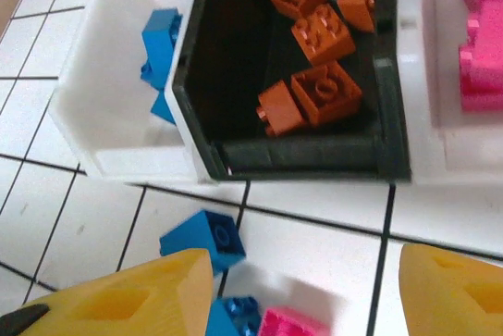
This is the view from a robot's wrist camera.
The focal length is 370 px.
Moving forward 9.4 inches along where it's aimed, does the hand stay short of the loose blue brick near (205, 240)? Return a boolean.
false
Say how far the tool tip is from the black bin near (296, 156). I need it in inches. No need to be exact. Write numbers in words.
four inches
